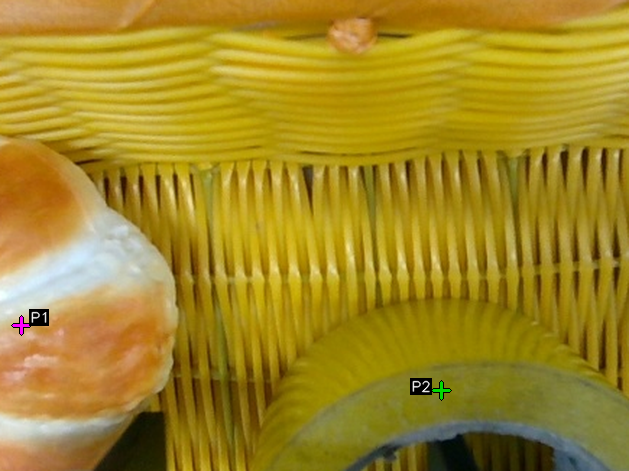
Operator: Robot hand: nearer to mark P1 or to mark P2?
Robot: mark P2
